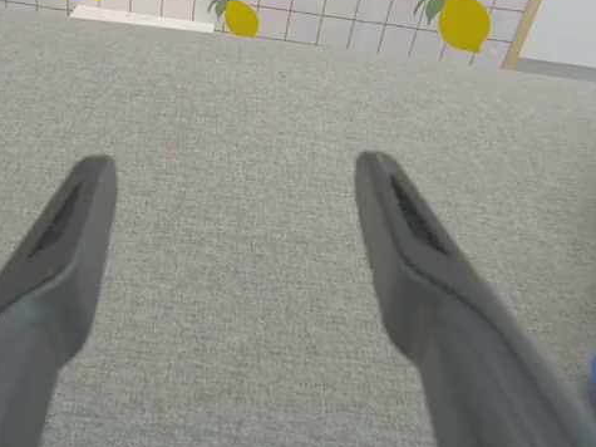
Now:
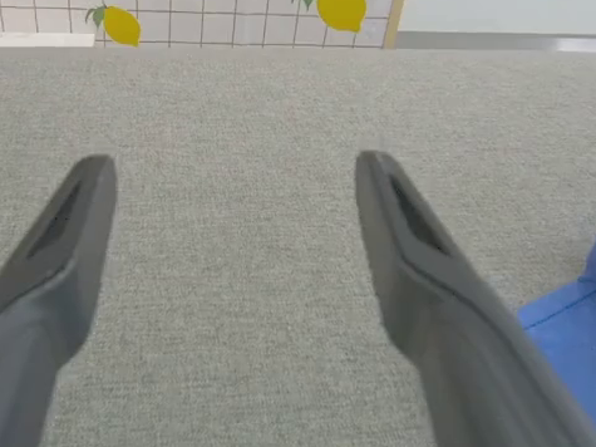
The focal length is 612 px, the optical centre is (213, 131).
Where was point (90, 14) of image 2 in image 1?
[214, 5]
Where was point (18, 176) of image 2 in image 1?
[185, 146]
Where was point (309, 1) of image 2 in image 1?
[431, 16]
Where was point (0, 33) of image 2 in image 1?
[127, 13]
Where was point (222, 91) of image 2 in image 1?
[368, 93]
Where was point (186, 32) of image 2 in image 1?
[303, 32]
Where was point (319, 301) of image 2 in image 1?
hidden
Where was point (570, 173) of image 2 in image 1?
out of view
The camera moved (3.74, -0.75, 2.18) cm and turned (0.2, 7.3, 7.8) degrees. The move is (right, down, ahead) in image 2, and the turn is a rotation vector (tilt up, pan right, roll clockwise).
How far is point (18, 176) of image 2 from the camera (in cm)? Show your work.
Same point in image 1: (185, 146)
Lens distortion: small
Without the rotation = (185, 146) rotated by (-0.2, -7.3, -7.8) degrees = (109, 157)
Shift in x = 109 - 18 = 91 px
Pixels from centre = 109 - 213 = -104 px
Depth = (focal length * move right - pixels from centre * move ahead) / shift = (612 * 3.74 - (-104) * 2.18) / 91 = (2288.88 - (-226.72)) / 91 = 2515.6 / 91 = 27.6 cm
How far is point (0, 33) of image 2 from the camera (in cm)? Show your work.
Same point in image 1: (127, 13)
Lens distortion: small
Without the rotation = (127, 13) rotated by (-0.2, -7.3, -7.8) degrees = (30, 30)
Shift in x = 30 - 0 = 30 px
Pixels from centre = 30 - 213 = -183 px
Depth = (focal length * move right - pixels from centre * move ahead) / shift = (612 * 3.74 - (-183) * 2.18) / 30 = (2288.88 - (-398.94)) / 30 = 2687.82 / 30 = 89.6 cm
